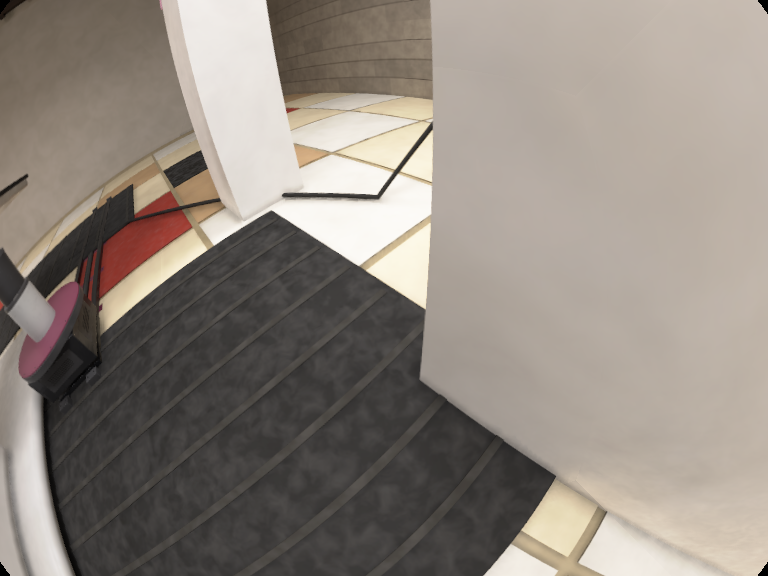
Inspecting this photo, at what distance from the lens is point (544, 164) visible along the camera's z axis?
0.181 meters

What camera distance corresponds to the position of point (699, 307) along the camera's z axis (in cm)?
12.5

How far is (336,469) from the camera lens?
501 millimetres

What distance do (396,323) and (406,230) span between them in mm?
436

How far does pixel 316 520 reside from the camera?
42.0 cm

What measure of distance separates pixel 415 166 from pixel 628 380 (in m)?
1.447

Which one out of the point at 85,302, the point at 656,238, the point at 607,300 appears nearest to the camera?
the point at 656,238

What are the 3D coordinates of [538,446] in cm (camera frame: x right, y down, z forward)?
(29.1, 29.9, 42.3)

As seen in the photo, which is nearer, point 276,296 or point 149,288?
point 276,296

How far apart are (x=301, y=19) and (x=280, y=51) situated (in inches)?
40.53

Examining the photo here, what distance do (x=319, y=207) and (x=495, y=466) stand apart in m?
1.158

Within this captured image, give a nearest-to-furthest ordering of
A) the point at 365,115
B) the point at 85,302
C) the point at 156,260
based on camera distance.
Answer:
1. the point at 85,302
2. the point at 156,260
3. the point at 365,115

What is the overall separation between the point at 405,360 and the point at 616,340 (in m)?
0.507

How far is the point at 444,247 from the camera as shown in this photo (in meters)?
0.324

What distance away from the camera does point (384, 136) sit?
1.848 meters

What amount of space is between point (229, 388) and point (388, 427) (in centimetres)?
41.9

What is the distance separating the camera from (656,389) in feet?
0.615

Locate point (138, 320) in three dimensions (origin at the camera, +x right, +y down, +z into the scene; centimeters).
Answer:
(-94.9, 12.6, 80.6)

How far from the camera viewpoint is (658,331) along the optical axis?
0.167m

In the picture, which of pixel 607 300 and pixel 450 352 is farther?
pixel 450 352

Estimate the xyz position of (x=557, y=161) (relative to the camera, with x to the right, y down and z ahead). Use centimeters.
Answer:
(13.1, -9.5, 17.2)

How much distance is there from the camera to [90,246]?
1331 millimetres

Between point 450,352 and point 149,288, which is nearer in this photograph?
point 450,352
